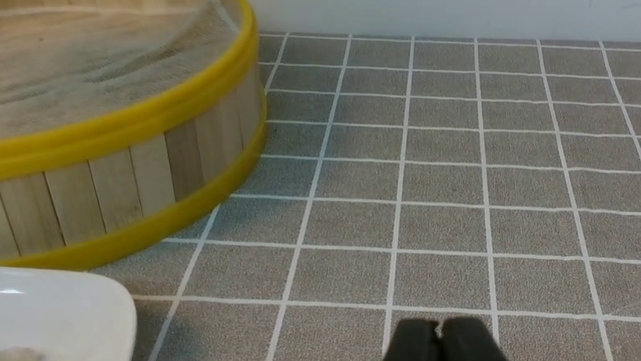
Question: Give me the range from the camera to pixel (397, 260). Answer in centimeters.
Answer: Roughly 35.4 centimeters

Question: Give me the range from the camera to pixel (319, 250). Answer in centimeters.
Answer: Roughly 36.2 centimeters

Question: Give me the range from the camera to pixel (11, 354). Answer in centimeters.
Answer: Roughly 29.8 centimeters

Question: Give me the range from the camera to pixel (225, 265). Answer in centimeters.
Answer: Roughly 35.6 centimeters

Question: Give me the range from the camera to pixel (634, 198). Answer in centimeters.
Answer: Roughly 38.2 centimeters

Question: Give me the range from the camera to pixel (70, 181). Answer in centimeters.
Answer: Roughly 32.6 centimeters

